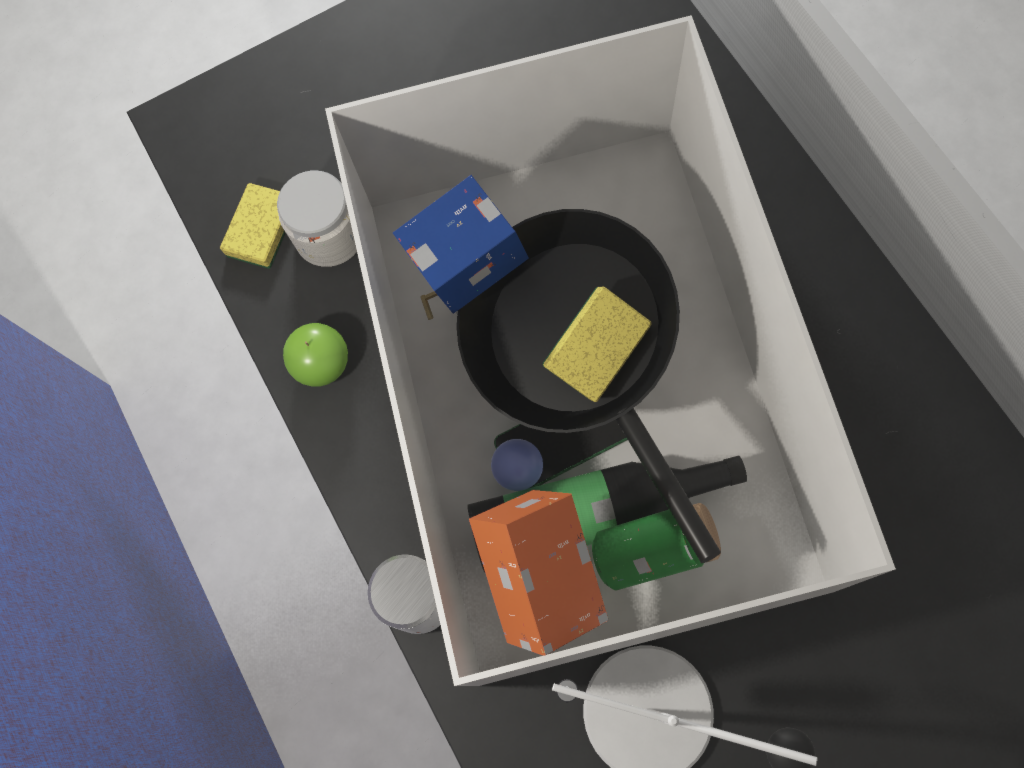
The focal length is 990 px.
camera-to-jar located at <317, 218> distance ... 114 cm.
camera-to-ball located at <791, 743> distance ... 82 cm.
camera-to-point at <554, 456> distance ... 113 cm.
camera-to-sponge located at <255, 228> distance ... 122 cm.
